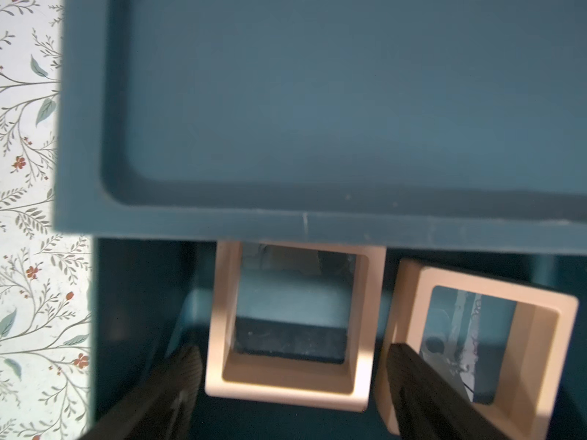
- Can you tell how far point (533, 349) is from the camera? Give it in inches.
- about 4.3 in
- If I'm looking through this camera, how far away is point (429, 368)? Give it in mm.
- about 75 mm
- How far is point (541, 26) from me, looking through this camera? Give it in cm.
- about 5.8 cm
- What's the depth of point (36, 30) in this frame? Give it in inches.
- about 10.9 in
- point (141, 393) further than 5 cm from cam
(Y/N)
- Y
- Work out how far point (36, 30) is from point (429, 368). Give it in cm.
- about 45.4 cm
